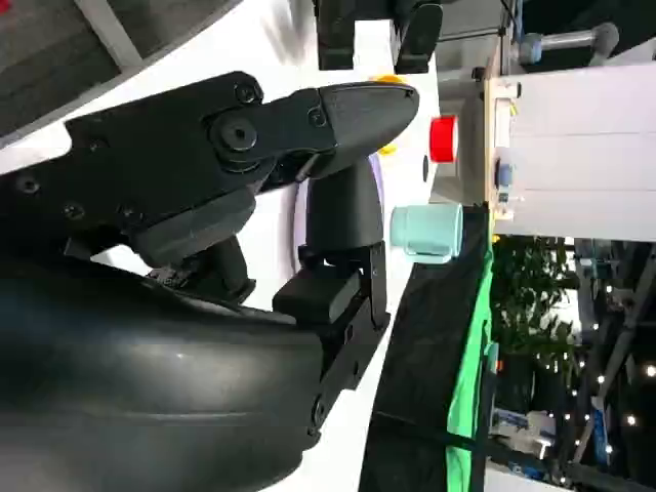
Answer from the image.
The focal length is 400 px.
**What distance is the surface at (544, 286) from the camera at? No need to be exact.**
390 centimeters

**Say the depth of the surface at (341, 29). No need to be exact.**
29 centimeters

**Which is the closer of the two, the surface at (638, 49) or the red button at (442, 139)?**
the red button at (442, 139)

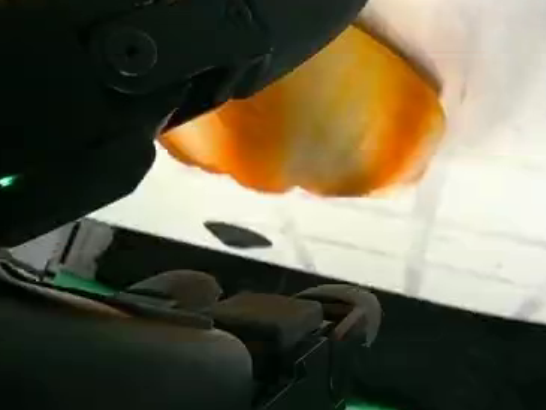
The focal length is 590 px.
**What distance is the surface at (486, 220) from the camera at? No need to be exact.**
30 centimeters

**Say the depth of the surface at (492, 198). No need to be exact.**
27 centimeters

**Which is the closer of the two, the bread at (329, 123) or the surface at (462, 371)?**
the bread at (329, 123)

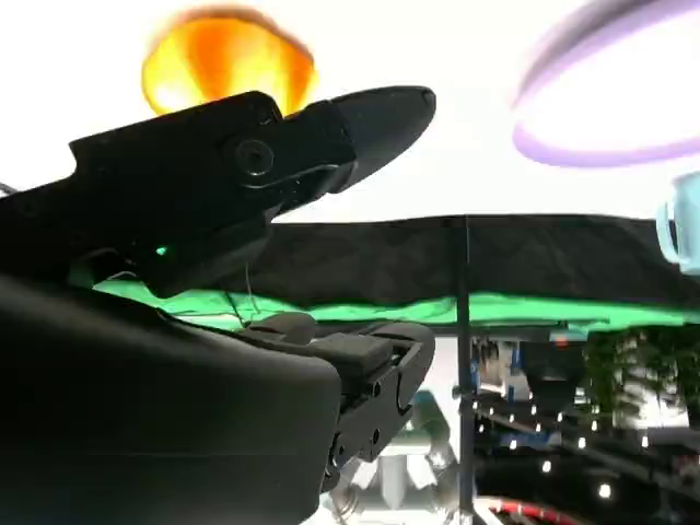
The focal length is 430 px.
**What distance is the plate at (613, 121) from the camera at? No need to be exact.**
32 centimeters

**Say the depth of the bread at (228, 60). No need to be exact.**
22 centimeters

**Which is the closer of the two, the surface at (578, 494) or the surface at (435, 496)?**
the surface at (435, 496)

